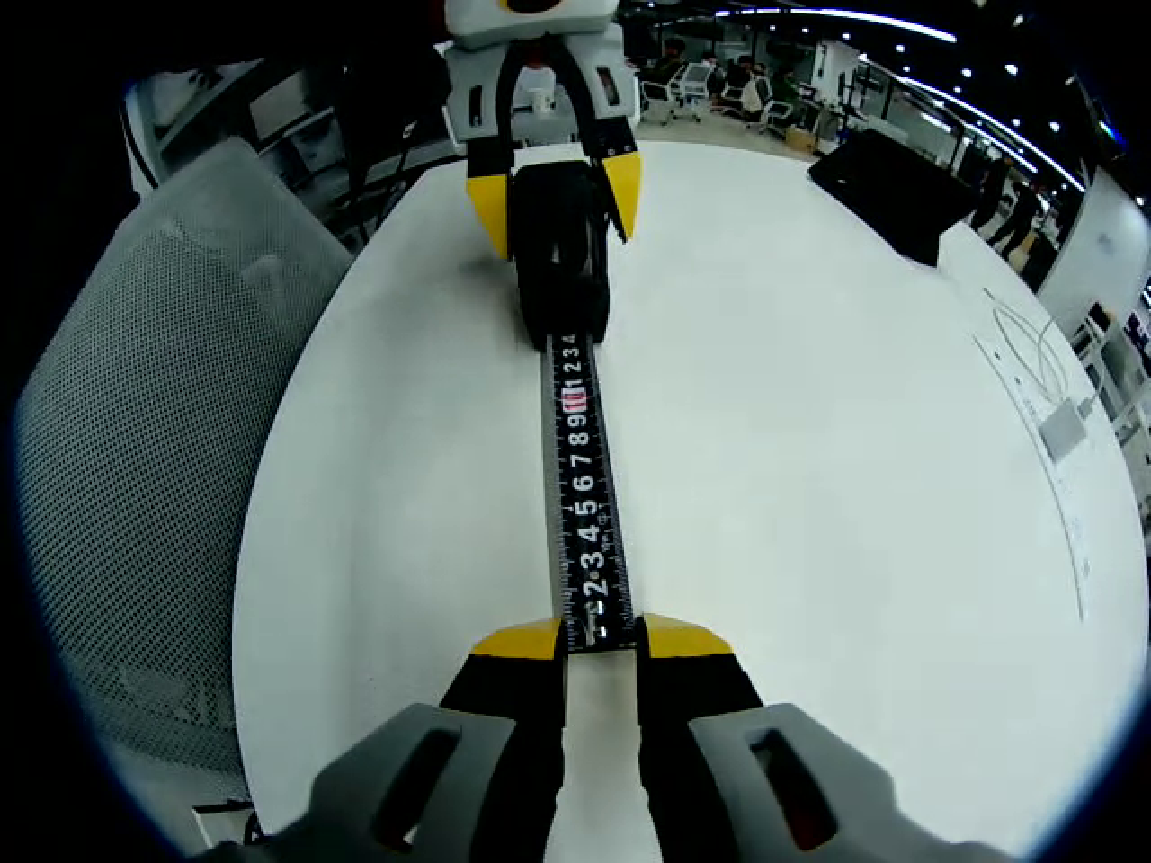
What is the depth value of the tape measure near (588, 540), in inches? 5.2
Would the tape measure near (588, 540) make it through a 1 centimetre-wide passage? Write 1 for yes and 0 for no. 0
